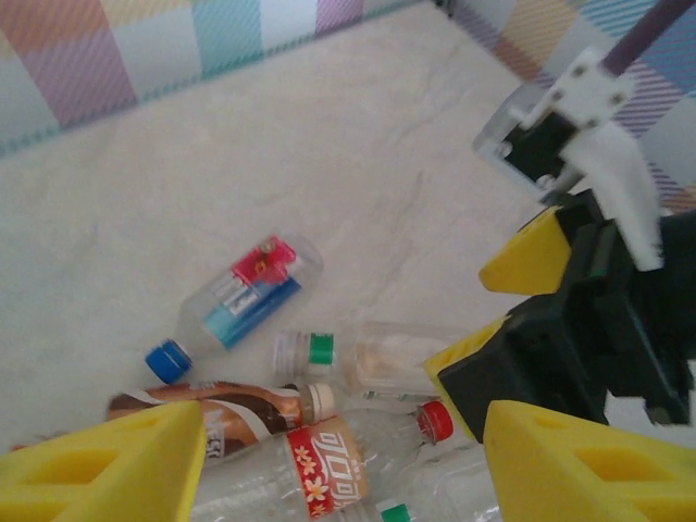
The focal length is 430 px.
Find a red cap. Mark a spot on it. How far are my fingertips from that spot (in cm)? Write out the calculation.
Where the fingertips would meet: pixel (345, 423), depth ≈ 9.3 cm
Red cap: pixel (436, 423), depth ≈ 33.4 cm
Forward = object depth − fingertip depth = 33.4 − 9.3 = 24.1 cm
Right of the fingertips ≈ 7.4 cm
Down from the fingertips ≈ 9.2 cm
Straight-line distance = √(forward² + right² + down²) = √(24.1² + 7.4² + 9.2²) = 26.8 cm
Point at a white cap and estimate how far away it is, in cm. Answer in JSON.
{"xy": [322, 394], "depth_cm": 34.2}
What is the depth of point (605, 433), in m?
0.07
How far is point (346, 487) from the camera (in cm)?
29.1
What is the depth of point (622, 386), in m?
0.15
